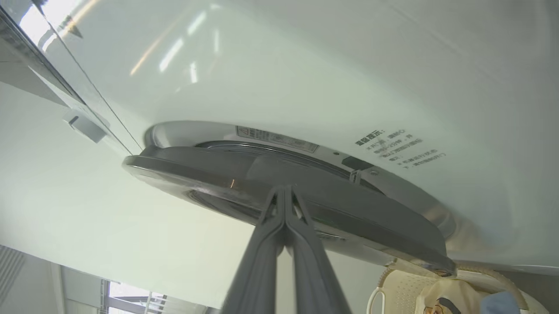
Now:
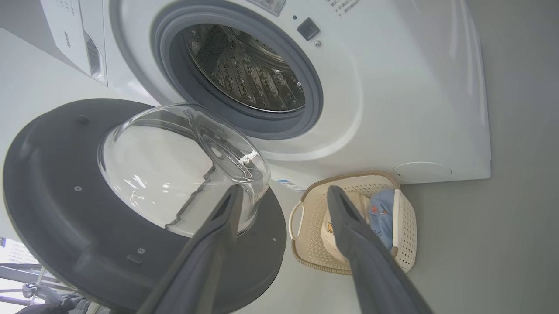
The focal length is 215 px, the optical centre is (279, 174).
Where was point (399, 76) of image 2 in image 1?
out of view
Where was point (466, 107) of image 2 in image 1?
out of view
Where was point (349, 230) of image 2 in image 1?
on the gripper
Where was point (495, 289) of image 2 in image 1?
out of view
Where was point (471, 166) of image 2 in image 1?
out of view
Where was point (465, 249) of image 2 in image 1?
out of view
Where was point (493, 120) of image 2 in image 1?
out of view
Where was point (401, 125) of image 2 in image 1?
out of view
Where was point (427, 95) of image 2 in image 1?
out of view
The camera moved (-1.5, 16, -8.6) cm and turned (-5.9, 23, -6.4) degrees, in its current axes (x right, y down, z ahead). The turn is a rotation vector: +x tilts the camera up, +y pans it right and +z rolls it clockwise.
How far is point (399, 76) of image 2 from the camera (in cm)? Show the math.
Same point in image 1: out of view, so can't triangulate
Estimated depth: about 27.2 cm
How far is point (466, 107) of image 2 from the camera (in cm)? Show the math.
Same point in image 1: out of view, so can't triangulate
Estimated depth: about 33.4 cm
